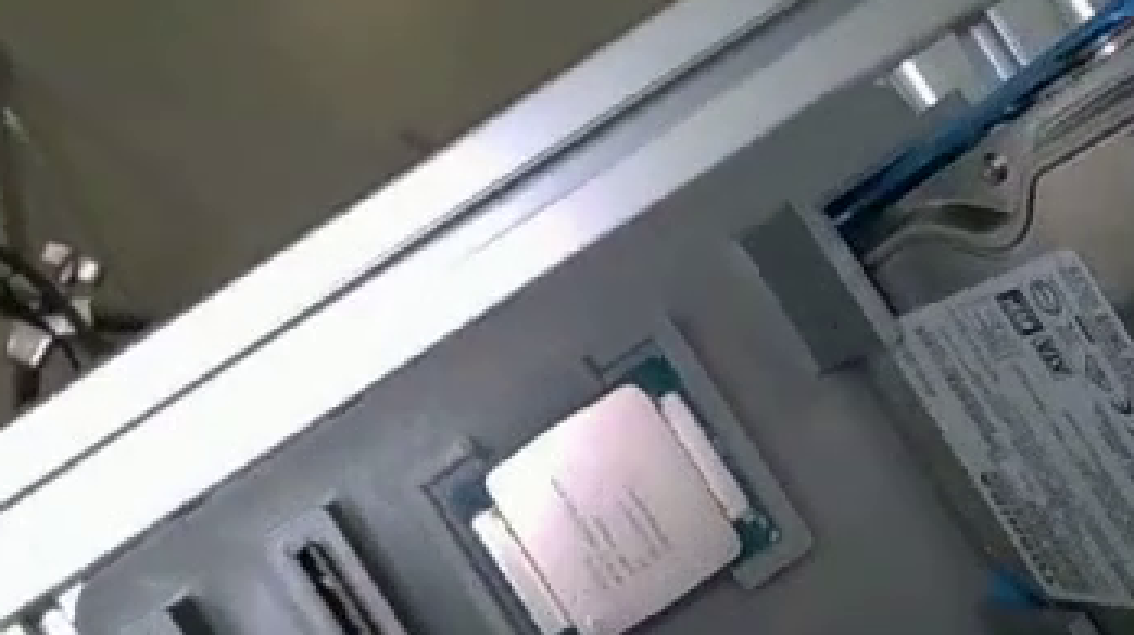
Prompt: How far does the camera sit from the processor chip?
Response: approx. 25.6 cm

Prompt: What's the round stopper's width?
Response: round stopper not visible

